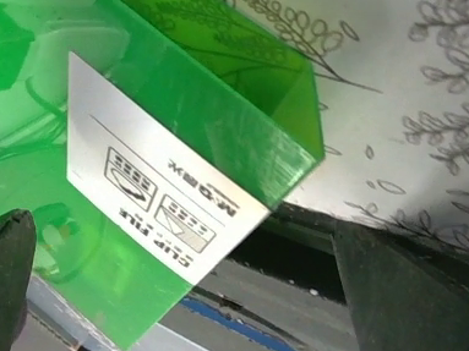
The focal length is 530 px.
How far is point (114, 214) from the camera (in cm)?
16.2
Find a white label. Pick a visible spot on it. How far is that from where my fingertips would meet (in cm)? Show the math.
Where the fingertips would meet: pixel (183, 218), depth ≈ 14.9 cm
White label: pixel (164, 195), depth ≈ 12.8 cm
Forward = object depth - fingertip depth = 12.8 - 14.9 = -2.1 cm
Right of the fingertips ≈ -0.4 cm
Down from the fingertips ≈ -0.8 cm
Straight-line distance = √(forward² + right² + down²) = √((-2.1)² + (-0.4)² + (-0.8)²) = 2.3 cm
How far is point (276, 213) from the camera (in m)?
0.160
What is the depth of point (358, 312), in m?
0.128
